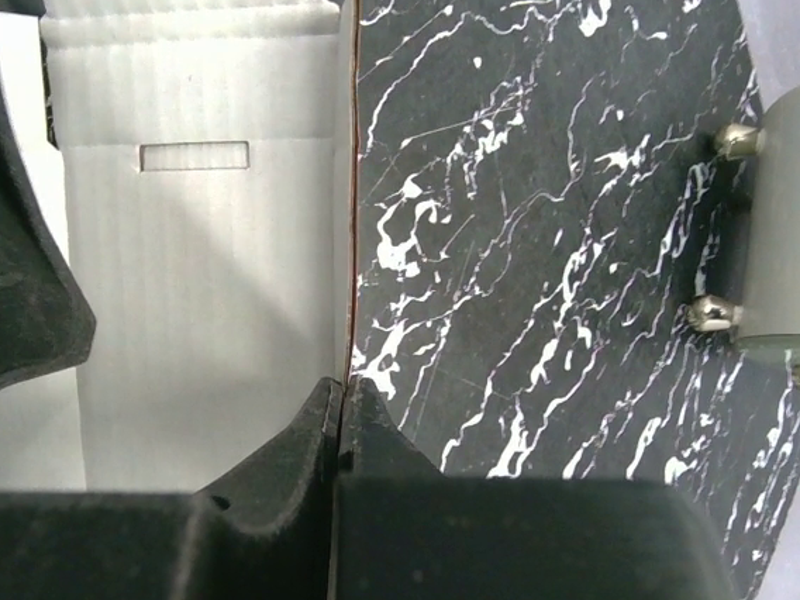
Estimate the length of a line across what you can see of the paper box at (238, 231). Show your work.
True size ≈ 6.8 cm
Edge pixels: (69, 231), (331, 231)
Size in the image = 331 - 69 = 262 px
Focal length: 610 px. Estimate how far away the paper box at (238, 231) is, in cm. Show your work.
Depth = focal length * true size / size in the image = 610 * 6.8 / 262 = 15.8 cm
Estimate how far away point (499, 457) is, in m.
0.310
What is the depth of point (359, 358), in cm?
24.9
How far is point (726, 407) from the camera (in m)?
0.488
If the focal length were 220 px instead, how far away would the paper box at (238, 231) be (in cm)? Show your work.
Depth = focal length * true size / size in the image = 220 * 6.8 / 262 = 5.7 cm
